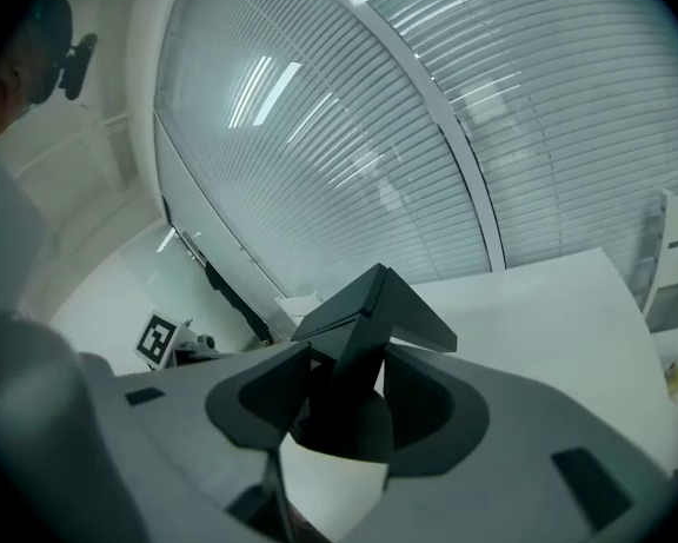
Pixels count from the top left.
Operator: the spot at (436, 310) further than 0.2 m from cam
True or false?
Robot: true
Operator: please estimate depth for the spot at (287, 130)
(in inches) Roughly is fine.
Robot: 16 in
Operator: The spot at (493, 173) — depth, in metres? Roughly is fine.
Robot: 0.25 m
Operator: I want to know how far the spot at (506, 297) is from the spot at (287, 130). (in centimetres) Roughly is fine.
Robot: 69 cm
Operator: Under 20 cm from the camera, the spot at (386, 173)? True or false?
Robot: false
